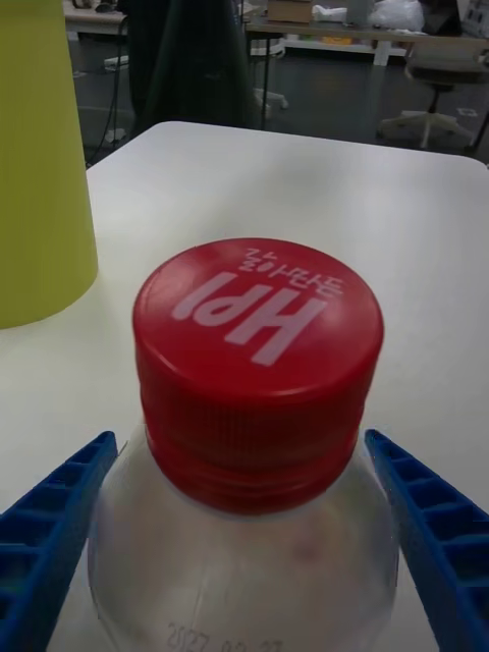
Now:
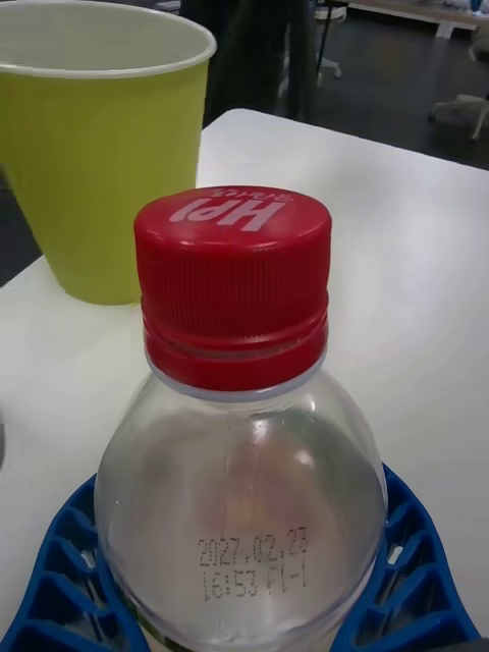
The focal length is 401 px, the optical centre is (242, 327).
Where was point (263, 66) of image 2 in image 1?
[201, 89]
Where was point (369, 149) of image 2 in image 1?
[314, 144]
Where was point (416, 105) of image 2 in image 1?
[363, 124]
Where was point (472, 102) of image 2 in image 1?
[416, 116]
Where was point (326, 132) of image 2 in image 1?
[267, 134]
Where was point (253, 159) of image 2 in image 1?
[188, 164]
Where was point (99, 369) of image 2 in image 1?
out of view
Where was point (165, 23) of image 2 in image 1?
out of view
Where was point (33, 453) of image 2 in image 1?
out of view
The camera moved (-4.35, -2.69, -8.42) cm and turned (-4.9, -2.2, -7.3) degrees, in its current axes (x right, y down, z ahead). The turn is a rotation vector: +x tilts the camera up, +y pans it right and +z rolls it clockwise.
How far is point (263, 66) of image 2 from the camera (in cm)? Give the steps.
In image 1: (201, 89)
Lens distortion: small
With the camera's turn undone = (201, 89) rotated by (4.9, 2.2, 7.3) degrees = (249, 38)
Parallax in y = 38 - 66 = -28 px
Pixels from centre = 38 - 327 = -289 px
Depth = (focal length * move down - pixels from centre * move ahead) / parallax = (401 * (-2.69) - (-289) * (-8.42)) / (-28) = (-1078.69 - 2433.38) / (-28) = -3512.07 / (-28) = 125.4 cm
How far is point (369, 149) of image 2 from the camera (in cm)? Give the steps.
In image 1: (314, 144)
Lens distortion: small
With the camera's turn undone = (314, 144) rotated by (4.9, 2.2, 7.3) degrees = (360, 111)
Parallax in y = 111 - 149 = -38 px
Pixels from centre = 111 - 327 = -216 px
Depth = (focal length * move down - pixels from centre * move ahead) / parallax = (401 * (-2.69) - (-216) * (-8.42)) / (-38) = (-1078.69 - 1818.72) / (-38) = -2897.41 / (-38) = 76.2 cm
